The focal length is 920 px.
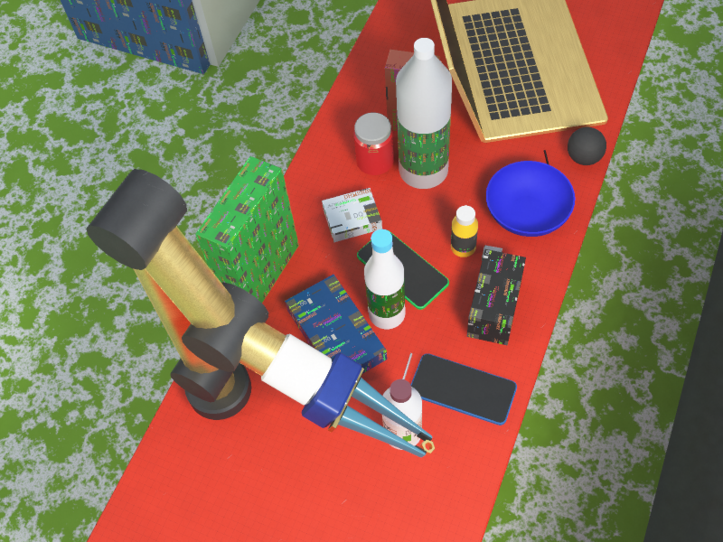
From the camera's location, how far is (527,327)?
148.0 cm

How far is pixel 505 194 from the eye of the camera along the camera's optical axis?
1599 millimetres

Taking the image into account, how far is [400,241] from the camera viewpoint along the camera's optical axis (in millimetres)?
1564

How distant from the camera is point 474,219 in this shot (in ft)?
4.85

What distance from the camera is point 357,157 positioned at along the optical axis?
1.62 m

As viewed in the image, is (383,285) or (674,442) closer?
(383,285)

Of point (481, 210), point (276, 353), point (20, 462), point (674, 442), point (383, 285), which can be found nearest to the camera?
point (276, 353)

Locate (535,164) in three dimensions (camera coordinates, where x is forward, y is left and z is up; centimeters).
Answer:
(158.7, -30.0, 18.3)

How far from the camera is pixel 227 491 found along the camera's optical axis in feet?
4.50

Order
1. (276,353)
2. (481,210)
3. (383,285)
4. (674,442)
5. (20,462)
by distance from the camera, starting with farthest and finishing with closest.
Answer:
(20,462), (674,442), (481,210), (383,285), (276,353)

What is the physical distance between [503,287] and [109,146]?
1752 mm

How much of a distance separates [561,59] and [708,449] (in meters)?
0.78

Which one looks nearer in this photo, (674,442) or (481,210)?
(481,210)

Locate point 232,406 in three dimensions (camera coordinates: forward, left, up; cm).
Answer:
(140.6, 19.6, -20.6)

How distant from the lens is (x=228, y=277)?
55.82 inches

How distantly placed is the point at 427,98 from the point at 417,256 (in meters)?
0.27

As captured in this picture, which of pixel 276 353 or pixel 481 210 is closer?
pixel 276 353

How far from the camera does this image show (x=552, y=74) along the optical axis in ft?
5.65

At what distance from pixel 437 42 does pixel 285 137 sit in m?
1.07

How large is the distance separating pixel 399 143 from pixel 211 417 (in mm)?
550

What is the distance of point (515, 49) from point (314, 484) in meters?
0.91

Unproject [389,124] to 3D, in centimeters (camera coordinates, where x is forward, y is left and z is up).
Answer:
(157.1, -4.7, 25.0)

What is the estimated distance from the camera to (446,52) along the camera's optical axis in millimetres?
1500
